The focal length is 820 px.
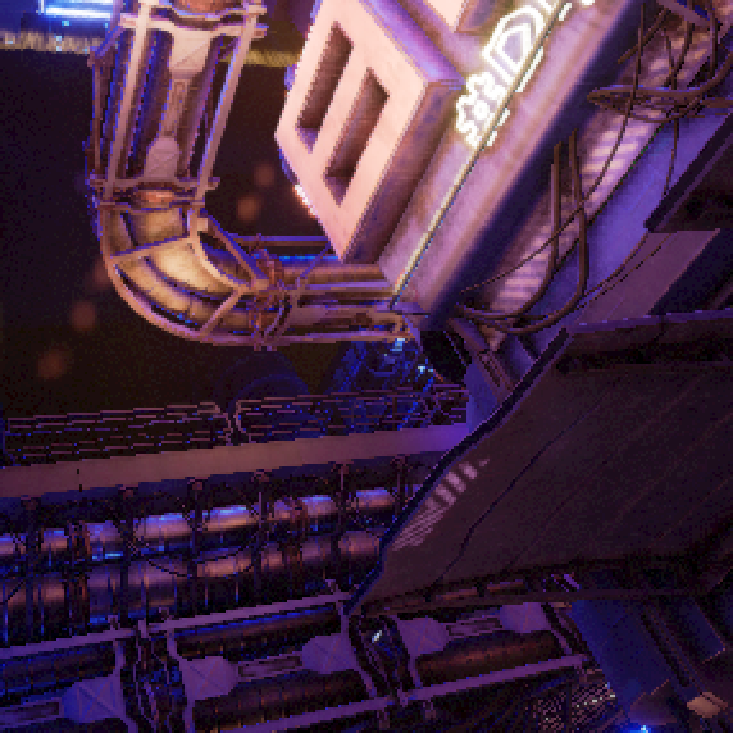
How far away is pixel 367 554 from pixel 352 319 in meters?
7.38

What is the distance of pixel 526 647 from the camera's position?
21.2 m

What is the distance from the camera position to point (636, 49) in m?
9.47

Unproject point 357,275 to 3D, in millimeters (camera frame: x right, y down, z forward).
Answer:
(-366, -2719, 24065)

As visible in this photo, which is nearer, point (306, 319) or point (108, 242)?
point (108, 242)

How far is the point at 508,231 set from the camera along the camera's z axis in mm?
11499

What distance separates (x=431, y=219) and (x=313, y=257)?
472 inches

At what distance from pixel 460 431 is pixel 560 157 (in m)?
11.6

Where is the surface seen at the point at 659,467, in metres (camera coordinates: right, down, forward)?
(2.47, 0.80, 8.23)

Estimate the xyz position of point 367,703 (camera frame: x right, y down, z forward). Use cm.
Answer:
(-21, 660, 1818)

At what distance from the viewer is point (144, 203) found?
18.4m

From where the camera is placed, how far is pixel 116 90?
15.6 meters

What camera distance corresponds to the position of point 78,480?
16335mm

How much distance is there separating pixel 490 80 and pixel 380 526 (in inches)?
493

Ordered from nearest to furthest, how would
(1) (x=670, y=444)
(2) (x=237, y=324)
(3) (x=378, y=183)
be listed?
(1) (x=670, y=444) → (3) (x=378, y=183) → (2) (x=237, y=324)

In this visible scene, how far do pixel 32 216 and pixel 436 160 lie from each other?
67676mm

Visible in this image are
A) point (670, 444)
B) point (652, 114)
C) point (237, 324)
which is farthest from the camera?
point (237, 324)

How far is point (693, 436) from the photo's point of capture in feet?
25.9

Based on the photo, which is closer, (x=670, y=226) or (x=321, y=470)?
(x=670, y=226)

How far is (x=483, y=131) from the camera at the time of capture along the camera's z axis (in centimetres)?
1090

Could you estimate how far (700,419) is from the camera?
7638mm

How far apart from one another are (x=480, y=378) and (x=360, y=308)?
38.8 ft
